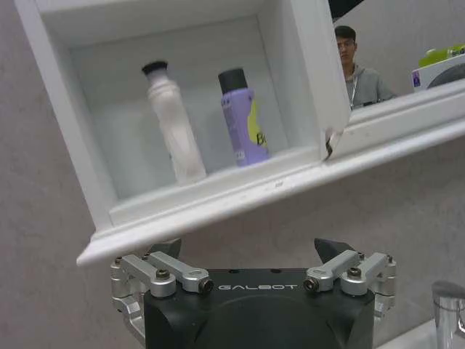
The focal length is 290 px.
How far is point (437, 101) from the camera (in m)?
0.385
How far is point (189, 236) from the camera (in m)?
0.429
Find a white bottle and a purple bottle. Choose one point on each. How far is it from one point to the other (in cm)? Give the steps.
White bottle: pixel (165, 99), depth ≈ 32.4 cm
Purple bottle: pixel (237, 101), depth ≈ 35.4 cm
Gap across the image ≈ 8.3 cm
Depth gap = 35.4 - 32.4 = 3.0 cm
Straight-line distance = sqrt(gap across the image^2 + depth gap^2) = sqrt(8.3^2 + 3.0^2) = 8.8 cm
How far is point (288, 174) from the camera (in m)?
0.346
